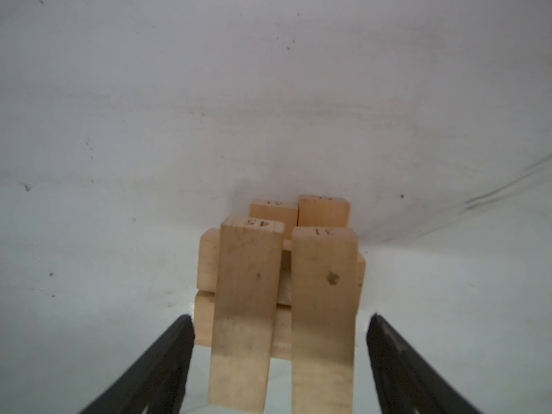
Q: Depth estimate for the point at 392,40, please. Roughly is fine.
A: 11 cm
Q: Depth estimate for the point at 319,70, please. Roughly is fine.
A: 11 cm
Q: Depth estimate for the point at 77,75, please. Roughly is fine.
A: 13 cm
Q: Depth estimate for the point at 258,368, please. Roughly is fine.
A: 10 cm
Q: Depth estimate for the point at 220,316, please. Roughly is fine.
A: 10 cm
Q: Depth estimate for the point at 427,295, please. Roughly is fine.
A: 13 cm
